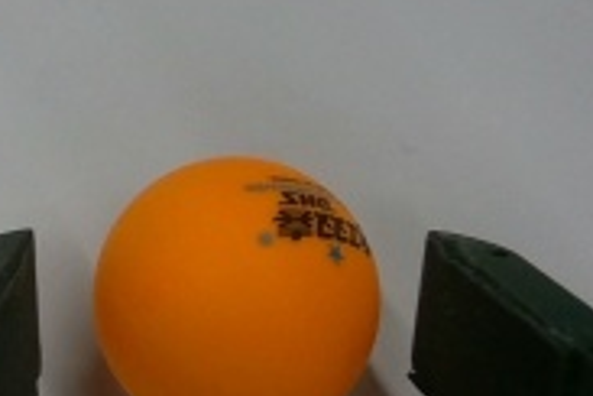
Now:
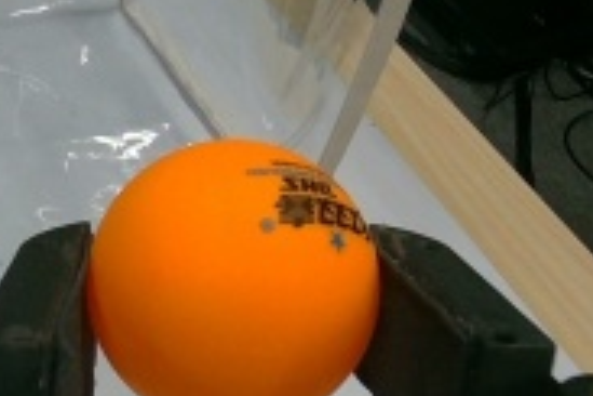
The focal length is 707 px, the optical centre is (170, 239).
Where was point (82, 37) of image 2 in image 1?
out of view
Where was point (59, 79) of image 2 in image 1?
out of view
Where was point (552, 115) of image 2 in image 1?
out of view
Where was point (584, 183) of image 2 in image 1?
out of view
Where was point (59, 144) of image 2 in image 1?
out of view
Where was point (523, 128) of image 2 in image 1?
out of view
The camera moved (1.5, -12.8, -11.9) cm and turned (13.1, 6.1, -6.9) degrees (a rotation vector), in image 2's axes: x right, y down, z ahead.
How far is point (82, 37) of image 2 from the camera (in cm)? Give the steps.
In image 1: out of view, so can't triangulate
Estimated depth ≈ 44.0 cm
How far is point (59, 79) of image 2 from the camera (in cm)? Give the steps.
In image 1: out of view, so can't triangulate
Estimated depth ≈ 41.5 cm
